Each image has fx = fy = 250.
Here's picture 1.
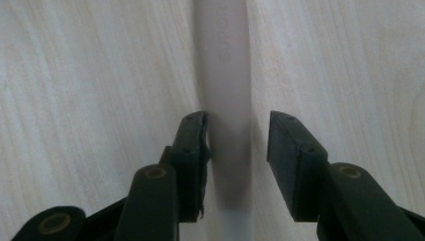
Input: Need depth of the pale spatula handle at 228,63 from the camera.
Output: ~4.7 inches
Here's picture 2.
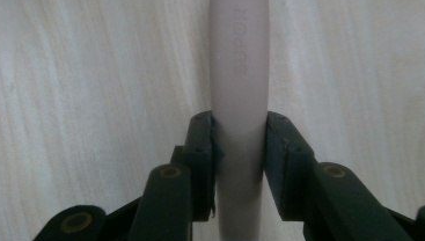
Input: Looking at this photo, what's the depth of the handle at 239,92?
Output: ~3.4 inches
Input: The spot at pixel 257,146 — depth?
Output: ~3.6 inches
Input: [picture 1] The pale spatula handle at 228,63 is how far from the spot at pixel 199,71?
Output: ~0.6 inches
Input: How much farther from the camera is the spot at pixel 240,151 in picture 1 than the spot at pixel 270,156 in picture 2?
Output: 1.4 inches
